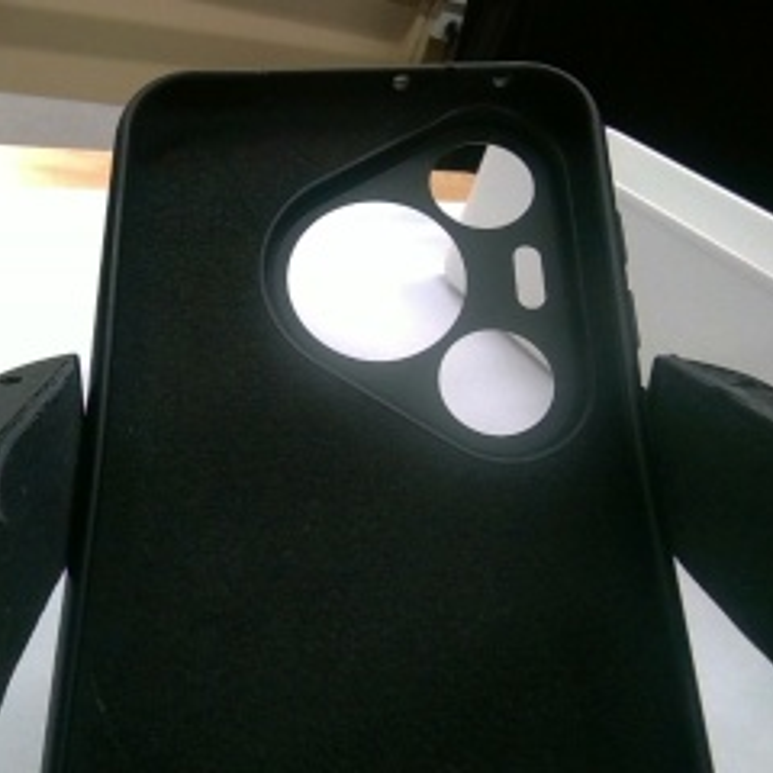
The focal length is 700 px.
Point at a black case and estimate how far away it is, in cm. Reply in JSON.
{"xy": [372, 597], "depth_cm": 8.3}
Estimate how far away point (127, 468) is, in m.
0.09
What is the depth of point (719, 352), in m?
0.27
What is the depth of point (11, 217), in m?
0.33
